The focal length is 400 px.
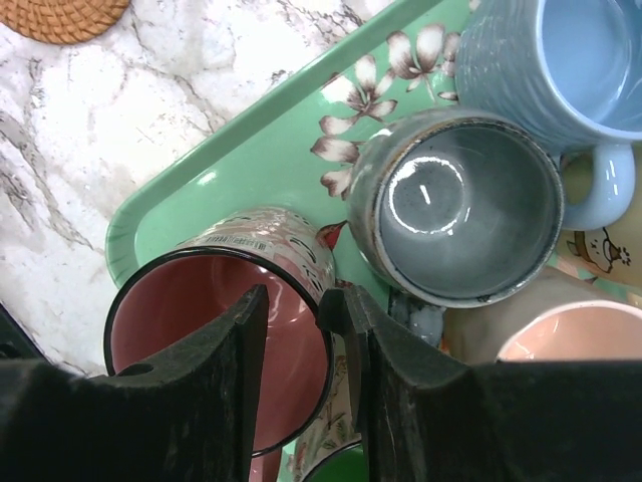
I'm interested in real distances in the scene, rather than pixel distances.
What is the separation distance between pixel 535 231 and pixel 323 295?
10.6 cm

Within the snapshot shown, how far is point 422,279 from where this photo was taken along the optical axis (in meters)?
0.20

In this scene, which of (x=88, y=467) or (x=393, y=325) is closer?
(x=88, y=467)

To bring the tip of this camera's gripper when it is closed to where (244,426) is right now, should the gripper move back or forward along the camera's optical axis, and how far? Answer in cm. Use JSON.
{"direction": "back", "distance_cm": 5.1}

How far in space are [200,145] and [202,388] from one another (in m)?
0.19

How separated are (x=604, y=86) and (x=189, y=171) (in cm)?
24.7

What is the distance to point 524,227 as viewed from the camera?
19.2 cm

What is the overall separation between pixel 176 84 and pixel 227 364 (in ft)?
0.69

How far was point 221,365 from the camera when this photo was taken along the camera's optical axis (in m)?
0.08

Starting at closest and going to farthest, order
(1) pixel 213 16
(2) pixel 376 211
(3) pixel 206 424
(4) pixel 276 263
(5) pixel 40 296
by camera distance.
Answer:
1. (3) pixel 206 424
2. (4) pixel 276 263
3. (2) pixel 376 211
4. (1) pixel 213 16
5. (5) pixel 40 296

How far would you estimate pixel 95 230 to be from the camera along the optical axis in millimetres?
262

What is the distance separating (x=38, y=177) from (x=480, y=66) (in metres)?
0.28

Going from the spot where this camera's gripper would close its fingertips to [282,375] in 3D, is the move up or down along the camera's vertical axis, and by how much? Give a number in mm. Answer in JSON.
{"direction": "down", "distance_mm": 42}

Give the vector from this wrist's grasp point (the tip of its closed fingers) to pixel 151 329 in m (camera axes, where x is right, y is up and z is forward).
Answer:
(-0.062, -0.017, 0.009)

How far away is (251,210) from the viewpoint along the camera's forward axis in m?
0.23

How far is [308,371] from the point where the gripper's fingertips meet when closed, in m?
0.04

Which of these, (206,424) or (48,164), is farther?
(48,164)

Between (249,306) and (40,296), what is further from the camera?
(40,296)

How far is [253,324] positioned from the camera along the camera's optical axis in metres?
0.11

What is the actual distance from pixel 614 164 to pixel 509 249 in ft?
0.19

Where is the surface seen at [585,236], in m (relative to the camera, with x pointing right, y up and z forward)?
(0.140, 0.003, 0.208)

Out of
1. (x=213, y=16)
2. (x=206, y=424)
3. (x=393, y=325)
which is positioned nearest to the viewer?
(x=206, y=424)

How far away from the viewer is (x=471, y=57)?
20.7 centimetres

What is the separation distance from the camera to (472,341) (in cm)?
20.0

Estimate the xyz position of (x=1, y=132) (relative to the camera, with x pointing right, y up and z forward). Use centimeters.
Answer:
(-20.5, 7.1, 24.9)

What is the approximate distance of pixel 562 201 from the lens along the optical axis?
159 mm

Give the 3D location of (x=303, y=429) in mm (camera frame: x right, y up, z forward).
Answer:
(-7, -71, 151)
